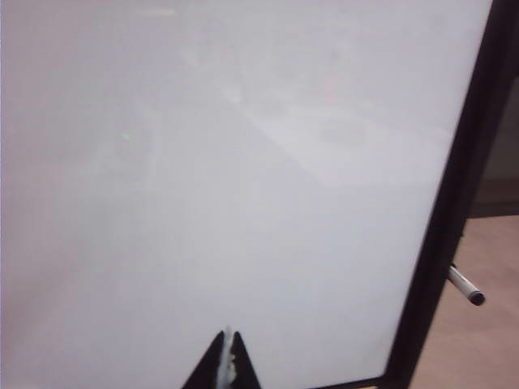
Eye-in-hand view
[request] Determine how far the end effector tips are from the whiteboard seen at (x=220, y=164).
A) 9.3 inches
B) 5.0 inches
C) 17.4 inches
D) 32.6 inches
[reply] A)
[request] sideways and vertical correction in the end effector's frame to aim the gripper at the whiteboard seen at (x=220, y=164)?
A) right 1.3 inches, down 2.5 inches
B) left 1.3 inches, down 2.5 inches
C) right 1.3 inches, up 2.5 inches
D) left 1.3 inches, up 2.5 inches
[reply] B)
